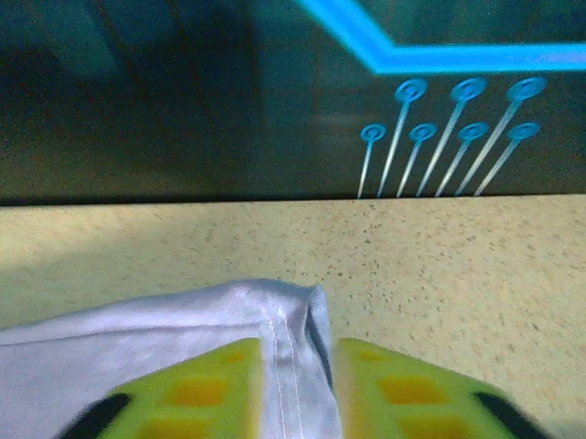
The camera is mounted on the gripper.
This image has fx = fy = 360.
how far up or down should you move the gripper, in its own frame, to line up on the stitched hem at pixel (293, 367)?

138 mm down

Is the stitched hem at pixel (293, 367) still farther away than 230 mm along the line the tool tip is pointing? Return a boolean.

False

